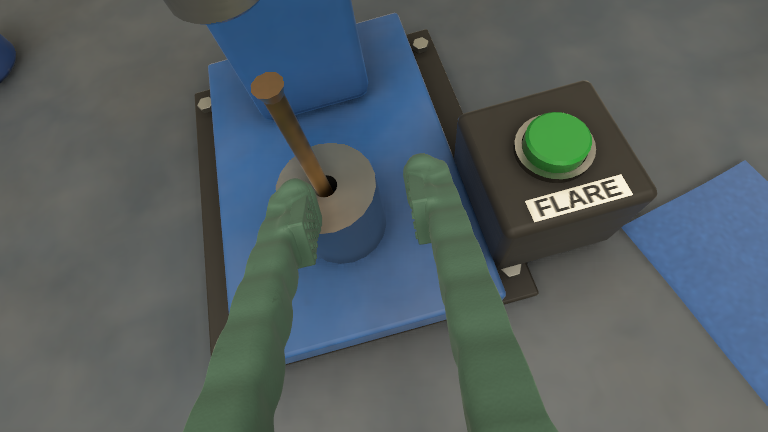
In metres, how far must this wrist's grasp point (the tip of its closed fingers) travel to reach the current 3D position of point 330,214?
0.03

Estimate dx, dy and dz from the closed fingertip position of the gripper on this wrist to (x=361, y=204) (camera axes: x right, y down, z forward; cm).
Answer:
(-0.2, 0.3, 2.5)

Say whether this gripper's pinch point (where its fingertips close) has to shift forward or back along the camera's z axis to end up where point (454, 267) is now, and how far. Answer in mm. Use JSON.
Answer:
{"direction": "back", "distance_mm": 73}

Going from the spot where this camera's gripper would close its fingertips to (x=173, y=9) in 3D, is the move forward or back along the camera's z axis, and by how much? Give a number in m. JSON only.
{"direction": "back", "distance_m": 0.076}

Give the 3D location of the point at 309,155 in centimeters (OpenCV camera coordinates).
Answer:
(-3.2, -2.6, 17.3)

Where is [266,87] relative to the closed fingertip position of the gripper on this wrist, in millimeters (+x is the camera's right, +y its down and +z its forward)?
(-31, -35, -37)

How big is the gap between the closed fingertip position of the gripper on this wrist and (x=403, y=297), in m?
0.08

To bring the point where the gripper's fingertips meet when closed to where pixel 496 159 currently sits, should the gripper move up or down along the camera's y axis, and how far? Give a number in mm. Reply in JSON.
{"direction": "up", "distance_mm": 21}

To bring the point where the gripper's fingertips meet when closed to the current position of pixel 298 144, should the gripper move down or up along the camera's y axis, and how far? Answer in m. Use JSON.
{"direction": "up", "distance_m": 0.020}

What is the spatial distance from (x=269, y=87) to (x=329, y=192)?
77 mm

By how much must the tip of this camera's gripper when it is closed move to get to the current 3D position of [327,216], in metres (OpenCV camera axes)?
(-0.018, 0.009, 0.025)

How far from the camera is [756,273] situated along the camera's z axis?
238mm

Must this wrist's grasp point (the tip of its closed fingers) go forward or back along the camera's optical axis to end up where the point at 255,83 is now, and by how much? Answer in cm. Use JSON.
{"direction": "back", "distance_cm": 3.6}

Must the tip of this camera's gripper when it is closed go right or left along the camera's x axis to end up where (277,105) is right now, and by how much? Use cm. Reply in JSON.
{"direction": "left", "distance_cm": 2.8}

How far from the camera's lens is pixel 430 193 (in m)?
0.14

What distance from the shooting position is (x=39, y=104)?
366 millimetres

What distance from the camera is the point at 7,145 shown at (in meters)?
0.35

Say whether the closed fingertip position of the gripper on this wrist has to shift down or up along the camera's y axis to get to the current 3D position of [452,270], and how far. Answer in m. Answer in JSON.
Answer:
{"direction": "down", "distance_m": 0.023}
